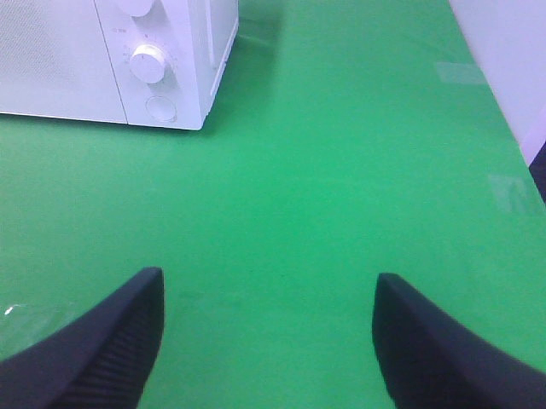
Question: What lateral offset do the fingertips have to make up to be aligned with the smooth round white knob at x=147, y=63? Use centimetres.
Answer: 12.2 left

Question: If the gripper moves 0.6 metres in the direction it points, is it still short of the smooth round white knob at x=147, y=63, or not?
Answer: No.

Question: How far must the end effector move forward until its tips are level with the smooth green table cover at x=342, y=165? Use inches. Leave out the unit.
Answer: 15.1

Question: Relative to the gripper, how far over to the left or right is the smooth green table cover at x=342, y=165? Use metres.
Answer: 0.091 right

